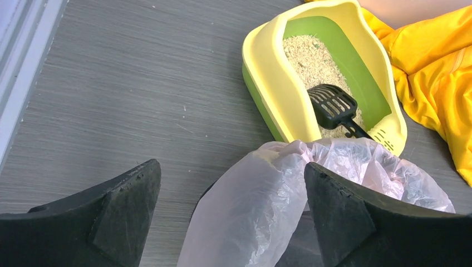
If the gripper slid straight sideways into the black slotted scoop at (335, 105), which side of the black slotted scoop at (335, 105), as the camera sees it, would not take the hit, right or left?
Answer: Right
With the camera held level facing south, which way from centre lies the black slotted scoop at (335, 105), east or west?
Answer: West
